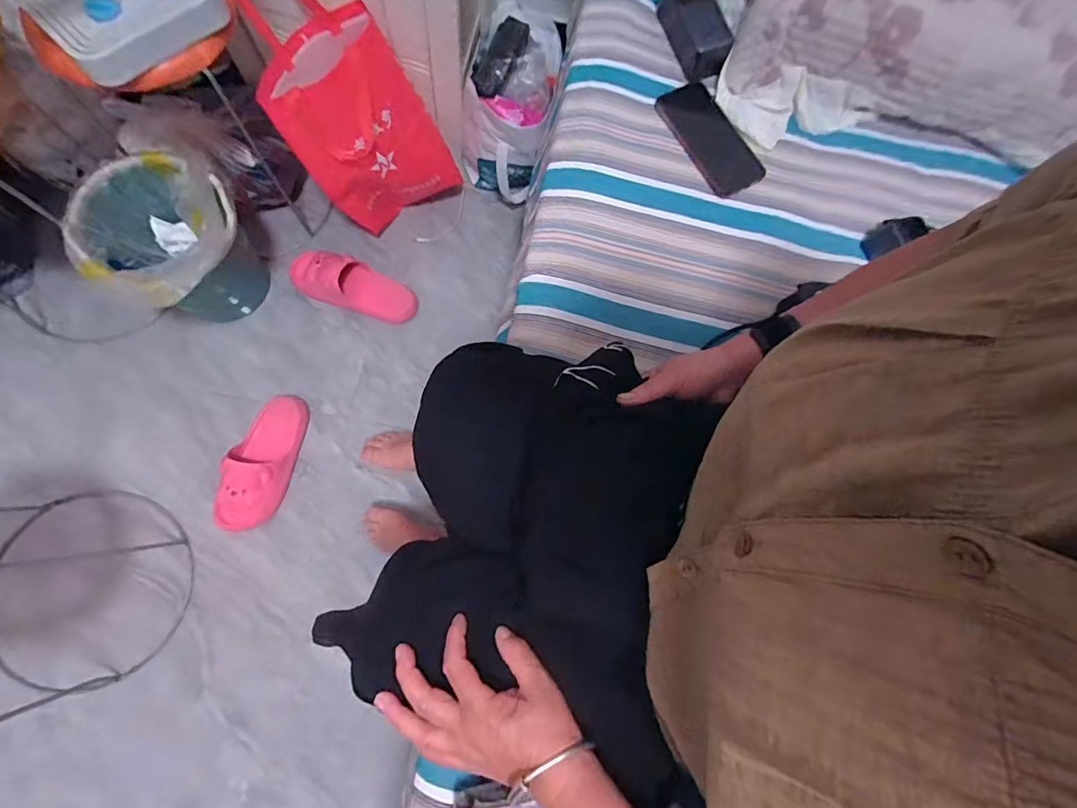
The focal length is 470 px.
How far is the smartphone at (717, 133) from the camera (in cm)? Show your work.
Edges: (675, 89), (747, 189)
Actual span across the line of sight ≈ 16.0 cm
Span in the image = √((747 − 675)² + (189 − 89)²) = 123 px
Depth = focal length × actual span / span in the image = 470 × 16.0 / 123 = 61.1 cm
